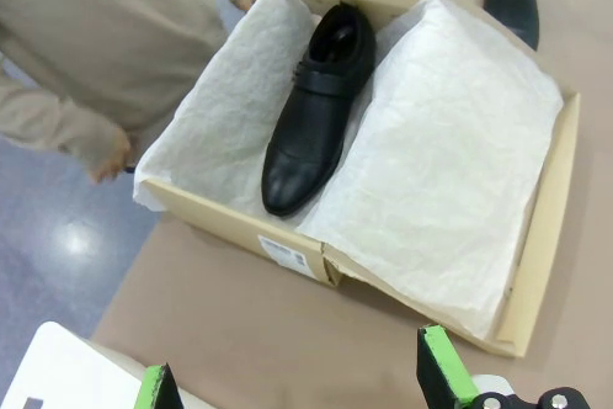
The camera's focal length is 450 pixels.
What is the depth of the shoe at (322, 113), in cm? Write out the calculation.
Actual size ≈ 7.3 cm
Edge pixels: (287, 100), (346, 122)
Size in the image = √((346 - 287)² + (122 - 100)²) = 63 px
Distance from the camera = focal length · actual size / size in the image = 450 · 7.3 / 63 = 52.1 cm
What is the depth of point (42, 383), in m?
0.386
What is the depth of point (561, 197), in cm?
40.9
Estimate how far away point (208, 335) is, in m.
0.487
